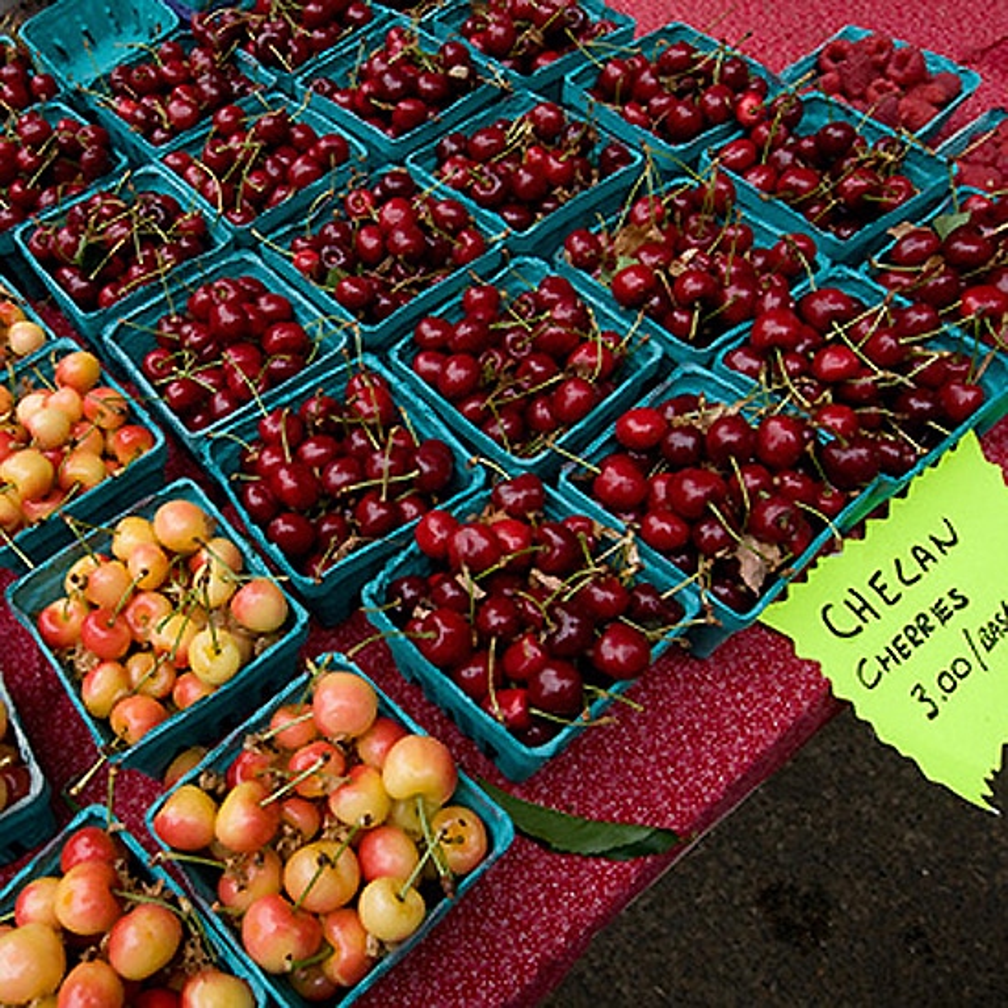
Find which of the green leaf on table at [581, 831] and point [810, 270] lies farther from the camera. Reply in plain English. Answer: Point [810, 270].
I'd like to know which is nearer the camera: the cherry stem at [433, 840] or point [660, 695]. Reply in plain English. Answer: The cherry stem at [433, 840] is closest.
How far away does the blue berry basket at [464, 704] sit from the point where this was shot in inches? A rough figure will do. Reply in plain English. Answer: Roughly 21in from the viewpoint.
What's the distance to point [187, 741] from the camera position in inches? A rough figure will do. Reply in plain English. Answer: Somewhere near 22in.
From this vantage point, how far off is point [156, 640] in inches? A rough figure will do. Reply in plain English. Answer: 22in from the camera.
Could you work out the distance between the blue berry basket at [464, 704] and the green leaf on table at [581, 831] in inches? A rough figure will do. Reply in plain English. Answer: About 3in apart.
